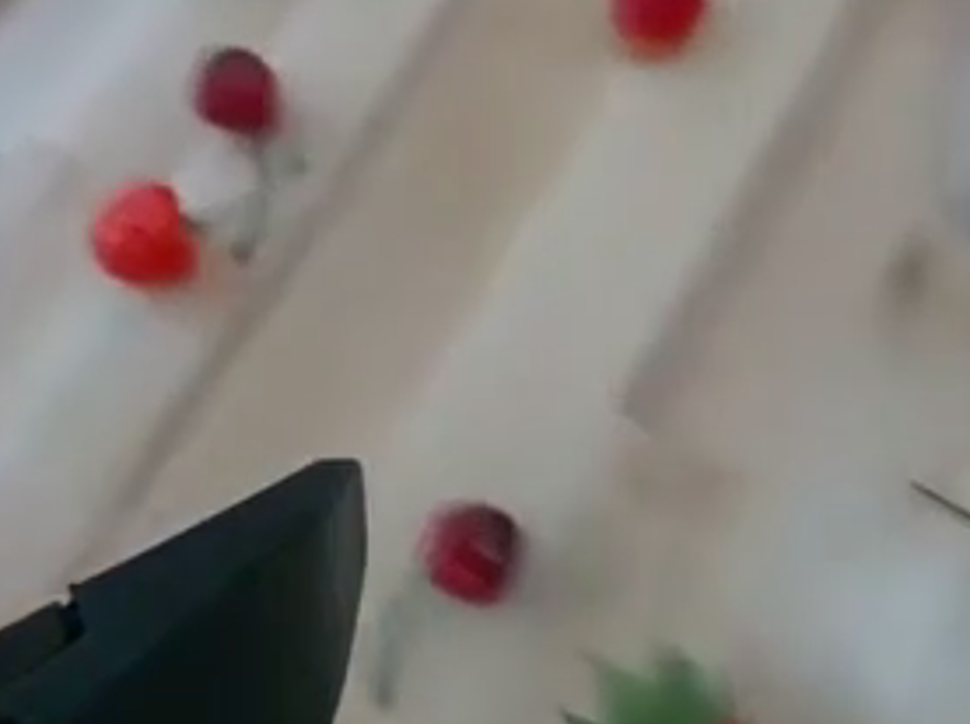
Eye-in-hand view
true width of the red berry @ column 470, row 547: 2.0 cm
